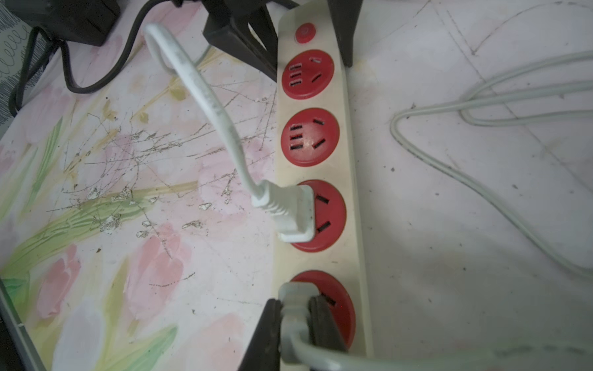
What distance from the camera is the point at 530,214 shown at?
12.0 centimetres

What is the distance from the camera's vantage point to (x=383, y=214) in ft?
0.470

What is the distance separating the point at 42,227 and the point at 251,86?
0.296m

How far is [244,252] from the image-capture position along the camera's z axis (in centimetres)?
16.7

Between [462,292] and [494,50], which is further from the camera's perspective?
[494,50]

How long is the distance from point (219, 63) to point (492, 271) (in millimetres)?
272

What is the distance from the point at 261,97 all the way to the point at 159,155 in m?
0.119

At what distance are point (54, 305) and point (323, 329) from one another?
296 mm

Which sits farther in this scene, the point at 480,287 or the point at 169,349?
the point at 169,349

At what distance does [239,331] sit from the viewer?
0.153m

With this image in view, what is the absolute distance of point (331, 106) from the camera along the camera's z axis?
13.9 cm

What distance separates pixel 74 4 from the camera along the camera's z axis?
0.936ft

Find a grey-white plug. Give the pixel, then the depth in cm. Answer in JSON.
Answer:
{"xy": [296, 297], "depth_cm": 9.2}

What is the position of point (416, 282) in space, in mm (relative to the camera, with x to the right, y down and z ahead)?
(68, 51, 128)

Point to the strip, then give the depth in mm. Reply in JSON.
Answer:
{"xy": [348, 153], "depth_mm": 128}

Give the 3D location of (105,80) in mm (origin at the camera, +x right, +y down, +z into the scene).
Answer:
(-256, -130, 291)

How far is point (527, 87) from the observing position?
0.136 metres

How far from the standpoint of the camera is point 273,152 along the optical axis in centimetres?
18.2

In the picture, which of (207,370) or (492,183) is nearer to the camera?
(492,183)
